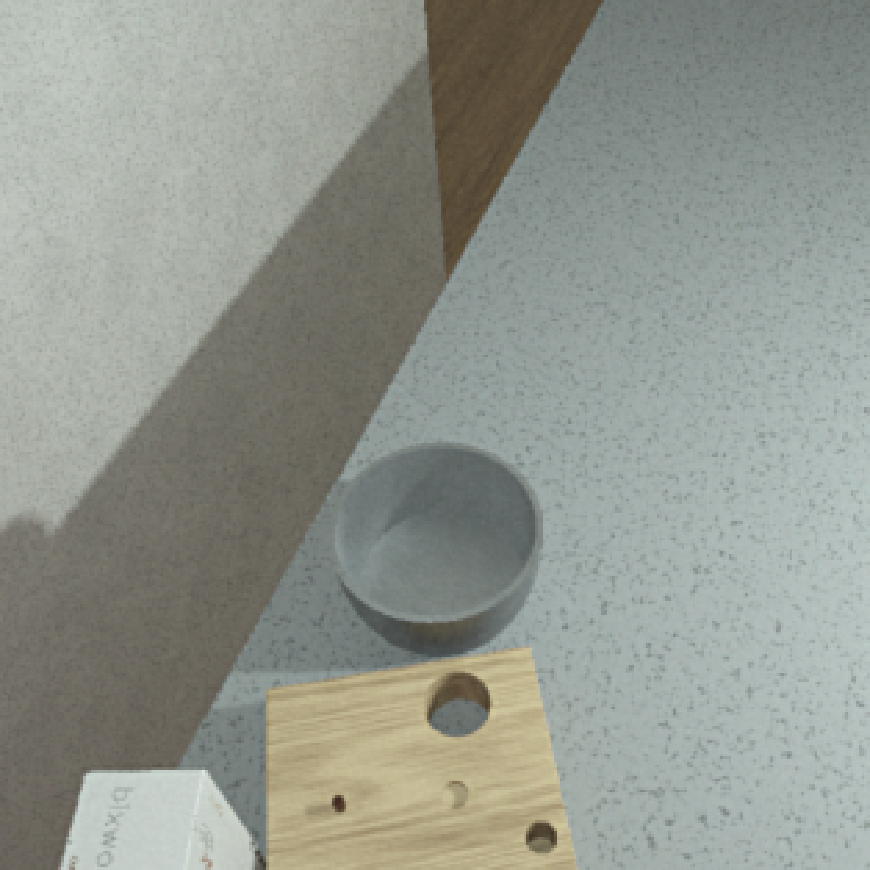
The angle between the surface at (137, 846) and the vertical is 90°.
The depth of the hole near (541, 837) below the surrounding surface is 0.026 m.
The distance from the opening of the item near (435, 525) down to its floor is 0.058 m.
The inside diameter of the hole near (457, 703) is 0.038 m.
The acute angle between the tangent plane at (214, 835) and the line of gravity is 0°.
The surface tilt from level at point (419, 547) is 0°.
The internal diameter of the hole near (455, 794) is 0.014 m.
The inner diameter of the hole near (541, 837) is 0.016 m.
